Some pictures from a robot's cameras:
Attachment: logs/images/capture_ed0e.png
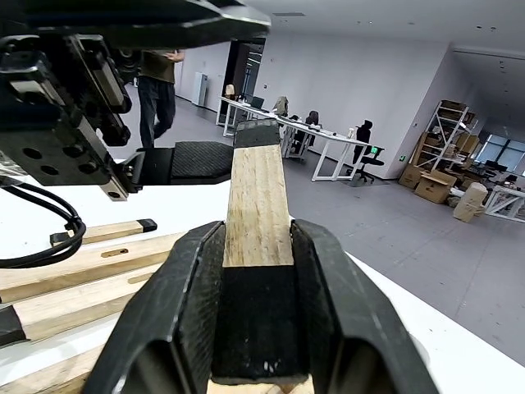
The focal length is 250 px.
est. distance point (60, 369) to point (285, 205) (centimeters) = 23.4
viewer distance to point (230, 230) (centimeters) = 10.6
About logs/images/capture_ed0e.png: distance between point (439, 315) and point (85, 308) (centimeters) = 47.6
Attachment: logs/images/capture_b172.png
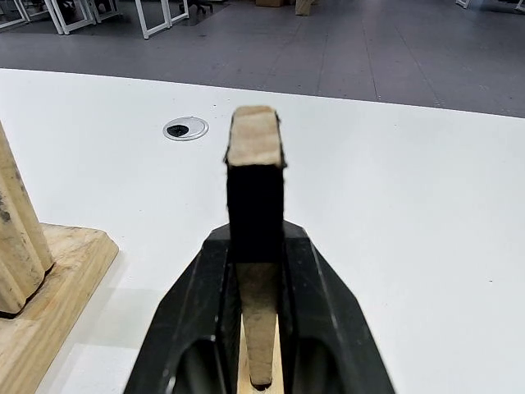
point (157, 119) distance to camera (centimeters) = 32.9
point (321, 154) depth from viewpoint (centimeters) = 28.7
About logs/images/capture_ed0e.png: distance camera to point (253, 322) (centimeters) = 7.6
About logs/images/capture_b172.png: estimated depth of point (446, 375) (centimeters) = 15.0
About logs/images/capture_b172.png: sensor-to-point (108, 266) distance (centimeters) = 18.9
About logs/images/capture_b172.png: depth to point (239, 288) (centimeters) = 7.2
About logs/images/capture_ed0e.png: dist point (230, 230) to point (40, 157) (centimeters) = 9.0
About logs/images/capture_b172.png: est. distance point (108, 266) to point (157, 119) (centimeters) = 21.6
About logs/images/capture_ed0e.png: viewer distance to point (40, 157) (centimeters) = 10.9
